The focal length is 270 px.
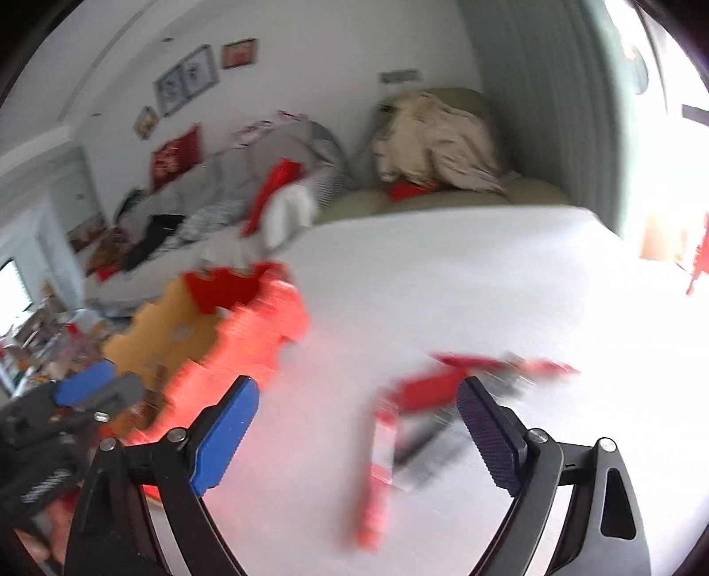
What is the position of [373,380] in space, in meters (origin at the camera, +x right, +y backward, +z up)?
(0.016, -0.254, -0.073)

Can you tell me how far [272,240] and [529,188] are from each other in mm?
1027

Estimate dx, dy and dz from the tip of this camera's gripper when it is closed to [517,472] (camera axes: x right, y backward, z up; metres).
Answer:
(0.044, 0.073, -0.011)

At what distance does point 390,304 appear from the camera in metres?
0.347

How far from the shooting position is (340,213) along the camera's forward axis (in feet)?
3.184

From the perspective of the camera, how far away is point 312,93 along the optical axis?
4.678 feet

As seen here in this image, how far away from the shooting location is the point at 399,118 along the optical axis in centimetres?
111.4

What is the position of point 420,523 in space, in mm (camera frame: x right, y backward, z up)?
(43, -136, -148)

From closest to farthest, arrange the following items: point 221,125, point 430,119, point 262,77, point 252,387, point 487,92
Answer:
point 252,387 < point 430,119 < point 487,92 < point 262,77 < point 221,125

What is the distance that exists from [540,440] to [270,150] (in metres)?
1.818

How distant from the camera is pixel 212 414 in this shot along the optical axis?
0.259 feet

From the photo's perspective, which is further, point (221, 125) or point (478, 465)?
point (221, 125)

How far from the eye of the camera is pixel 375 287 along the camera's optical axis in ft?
1.277

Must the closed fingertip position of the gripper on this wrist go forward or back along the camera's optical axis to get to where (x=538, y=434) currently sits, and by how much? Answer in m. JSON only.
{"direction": "back", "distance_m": 0.066}

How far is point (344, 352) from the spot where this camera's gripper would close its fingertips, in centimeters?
16.9

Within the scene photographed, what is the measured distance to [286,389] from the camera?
26.9cm

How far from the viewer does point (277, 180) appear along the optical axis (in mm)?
1062

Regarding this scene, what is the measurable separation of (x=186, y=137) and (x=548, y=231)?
2.424m

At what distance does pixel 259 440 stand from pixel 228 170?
73.38 inches

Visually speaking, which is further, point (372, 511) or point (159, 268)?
point (159, 268)

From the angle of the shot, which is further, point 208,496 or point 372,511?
point 208,496

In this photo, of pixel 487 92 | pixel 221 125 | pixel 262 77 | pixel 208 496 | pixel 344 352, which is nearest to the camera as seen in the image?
pixel 208 496

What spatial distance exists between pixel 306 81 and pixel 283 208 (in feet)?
3.927

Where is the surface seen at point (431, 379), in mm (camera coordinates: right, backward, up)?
(66, -226, -66)

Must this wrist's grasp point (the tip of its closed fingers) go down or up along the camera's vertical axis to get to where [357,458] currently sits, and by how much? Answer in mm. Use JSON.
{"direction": "down", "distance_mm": 85}

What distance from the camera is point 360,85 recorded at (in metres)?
1.366

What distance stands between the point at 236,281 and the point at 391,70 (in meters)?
1.782
